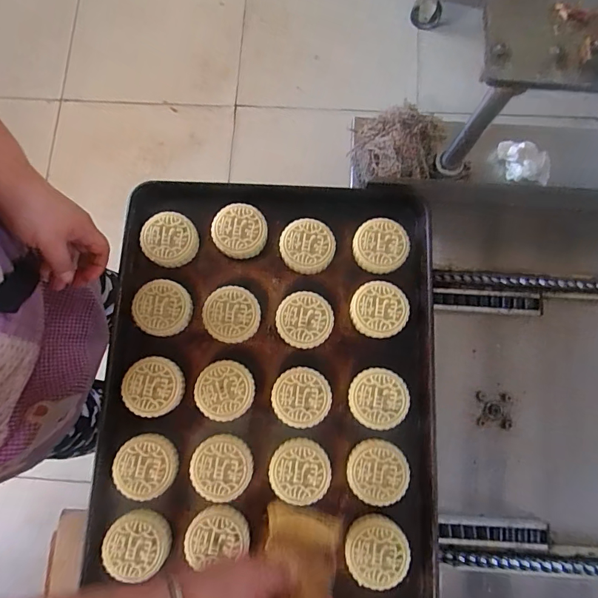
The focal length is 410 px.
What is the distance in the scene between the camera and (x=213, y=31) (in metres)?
1.46

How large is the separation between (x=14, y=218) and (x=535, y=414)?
648 mm

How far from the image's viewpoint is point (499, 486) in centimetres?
51.7

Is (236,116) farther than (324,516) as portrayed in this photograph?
Yes

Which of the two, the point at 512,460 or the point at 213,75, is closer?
the point at 512,460

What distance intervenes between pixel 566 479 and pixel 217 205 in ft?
1.88

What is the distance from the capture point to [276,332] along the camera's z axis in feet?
1.75

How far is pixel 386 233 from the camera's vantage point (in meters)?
0.53

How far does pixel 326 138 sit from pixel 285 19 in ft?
1.64

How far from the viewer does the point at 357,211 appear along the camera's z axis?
545 millimetres

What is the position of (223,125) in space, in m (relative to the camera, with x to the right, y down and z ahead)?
(-0.250, -0.573, 1.349)

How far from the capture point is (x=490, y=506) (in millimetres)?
509

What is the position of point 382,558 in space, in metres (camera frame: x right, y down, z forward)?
(0.094, 0.292, 0.458)

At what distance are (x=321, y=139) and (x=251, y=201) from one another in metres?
0.86

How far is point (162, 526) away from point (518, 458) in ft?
1.47

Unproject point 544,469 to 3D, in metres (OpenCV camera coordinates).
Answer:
(0.315, 0.219, 0.524)

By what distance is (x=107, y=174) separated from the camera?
135.7 centimetres

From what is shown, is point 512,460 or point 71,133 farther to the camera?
point 71,133

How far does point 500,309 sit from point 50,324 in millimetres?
640

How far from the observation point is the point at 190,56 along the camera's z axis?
1.47 m

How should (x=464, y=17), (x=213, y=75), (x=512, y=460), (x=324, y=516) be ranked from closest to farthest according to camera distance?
(x=324, y=516) → (x=512, y=460) → (x=464, y=17) → (x=213, y=75)

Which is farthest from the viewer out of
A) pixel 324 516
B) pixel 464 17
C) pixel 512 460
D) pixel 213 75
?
pixel 213 75

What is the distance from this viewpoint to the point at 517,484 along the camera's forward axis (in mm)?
520
